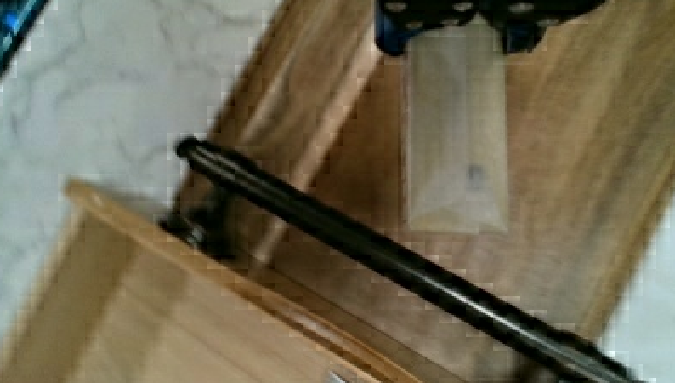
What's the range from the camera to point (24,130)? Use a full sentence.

The camera sees point (24,130) at a depth of 458 millimeters.

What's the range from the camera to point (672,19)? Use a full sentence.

The camera sees point (672,19) at a depth of 376 millimeters.

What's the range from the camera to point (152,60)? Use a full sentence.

The camera sees point (152,60) at a depth of 448 millimeters.

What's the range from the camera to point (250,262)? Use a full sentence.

The camera sees point (250,262) at a depth of 387 millimeters.

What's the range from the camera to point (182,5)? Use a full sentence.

The camera sees point (182,5) at a depth of 451 millimeters.

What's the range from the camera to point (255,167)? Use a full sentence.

The camera sees point (255,167) at a depth of 328 millimeters.

